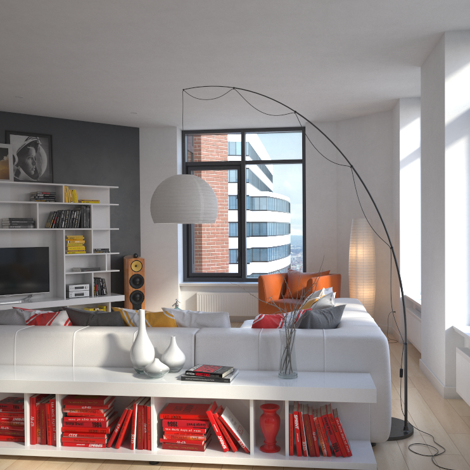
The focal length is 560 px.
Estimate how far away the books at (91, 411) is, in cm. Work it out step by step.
Edges: (63, 412), (113, 408)
Actual size ≈ 31.4 cm
Apparent size = √((113 − 63)² + (412 − 408)²) = 50 px
Depth = focal length × actual size / apparent size = 560 × 31.4 / 50 = 351.7 cm
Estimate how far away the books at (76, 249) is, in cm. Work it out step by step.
Edges: (67, 248), (85, 248)
Actual size ≈ 25.2 cm
Apparent size = 85 − 67 = 18 px
Depth = focal length × actual size / apparent size = 560 × 25.2 / 18 = 784.0 cm
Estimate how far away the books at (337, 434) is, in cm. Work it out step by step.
Edges: (326, 404), (344, 457)
Actual size ≈ 32.7 cm
Apparent size = √((344 − 326)² + (457 − 404)²) = 56 px
Depth = focal length × actual size / apparent size = 560 × 32.7 / 56 = 327.0 cm
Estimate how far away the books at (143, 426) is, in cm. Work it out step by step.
Edges: (144, 398), (141, 449)
Actual size ≈ 31.7 cm
Apparent size = √((144 − 141)² + (449 − 398)²) = 51 px
Depth = focal length × actual size / apparent size = 560 × 31.7 / 51 = 348.1 cm
